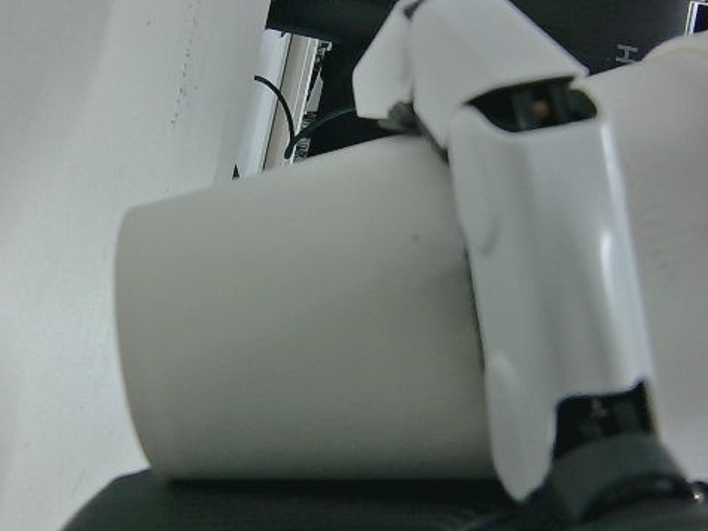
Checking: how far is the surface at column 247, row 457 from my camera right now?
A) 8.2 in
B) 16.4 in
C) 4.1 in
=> C)
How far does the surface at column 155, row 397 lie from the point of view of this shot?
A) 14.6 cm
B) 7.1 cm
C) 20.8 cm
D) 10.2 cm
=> D)
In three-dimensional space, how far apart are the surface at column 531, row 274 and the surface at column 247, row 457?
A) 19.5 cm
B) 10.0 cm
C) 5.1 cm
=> C)
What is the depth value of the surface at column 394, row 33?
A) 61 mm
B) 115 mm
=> B)
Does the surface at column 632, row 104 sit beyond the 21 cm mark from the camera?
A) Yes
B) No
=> B)
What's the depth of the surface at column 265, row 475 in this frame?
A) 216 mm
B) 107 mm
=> B)
